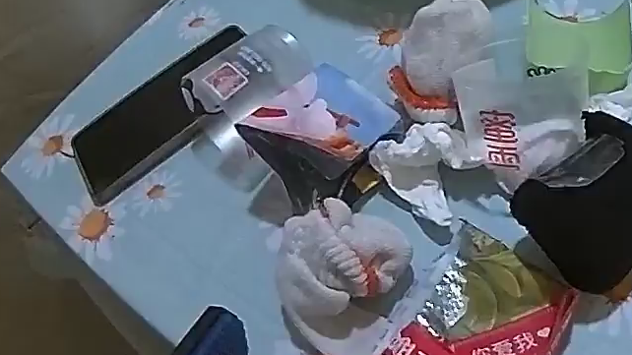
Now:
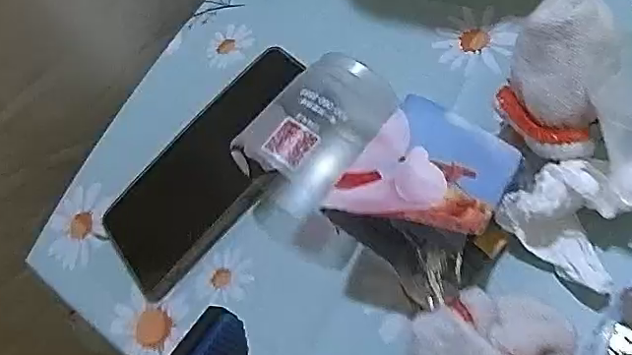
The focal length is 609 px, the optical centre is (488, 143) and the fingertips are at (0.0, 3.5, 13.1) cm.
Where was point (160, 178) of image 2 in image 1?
[124, 112]
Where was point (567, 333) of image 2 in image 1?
[404, 245]
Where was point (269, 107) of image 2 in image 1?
[215, 57]
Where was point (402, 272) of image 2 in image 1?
[292, 193]
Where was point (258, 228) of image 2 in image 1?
[193, 158]
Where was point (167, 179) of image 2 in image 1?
[129, 113]
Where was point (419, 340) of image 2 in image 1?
[288, 232]
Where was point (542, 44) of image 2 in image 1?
[423, 30]
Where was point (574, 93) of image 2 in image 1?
[441, 69]
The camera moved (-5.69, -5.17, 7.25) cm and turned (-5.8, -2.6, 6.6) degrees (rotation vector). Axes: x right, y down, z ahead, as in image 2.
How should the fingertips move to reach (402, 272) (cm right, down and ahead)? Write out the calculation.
In image 1: (292, 193)
Lens distortion: small
With the camera's turn undone = (292, 193) rotated by (5.8, 2.6, -6.6) degrees = (326, 151)
Shift in y = 151 − 272 = -121 px
Pixels from centre = 151 − 143 = 8 px
Depth = (focal length × move down − pixels from centre × move ahead) / shift = (609 × (-5.17) − 8 × 7.25) / (-121) = (-3148.53 − 58) / (-121) = -3206.53 / (-121) = 26.5 cm
Right of the camera ≈ -3.9 cm
Down from the camera ≈ 5.8 cm
From the fingertips = (right, down, depth) − fingertips = (-3.9, 5.8, 26.5) − (0.0, 3.5, 13.1) = (-3.9, 2.3, 13.4) cm
Between the fingers? no
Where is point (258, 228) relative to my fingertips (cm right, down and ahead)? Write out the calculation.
In image 1: (193, 158)
Lens distortion: large, but it has little effect on this depth
With the camera's turn undone = (193, 158) rotated by (5.8, 2.6, -6.6) degrees = (226, 128)
Shift in y = 128 − 228 = -100 px
Pixels from centre = 128 − 143 = -15 px
Depth = (focal length × move down − pixels from centre × move ahead) / shift = (609 × (-5.17) − (-15) × 7.25) / (-100) = (-3148.53 − (-108.75)) / (-100) = -3039.78 / (-100) = 30.4 cm
Right of the camera ≈ -12.2 cm
Down from the camera ≈ 4.5 cm
From the fingertips = (right, down, depth) − fingertips = (-12.2, 4.5, 30.4) − (0.0, 3.5, 13.1) = (-12.2, 1.0, 17.3) cm
Between the fingers? no
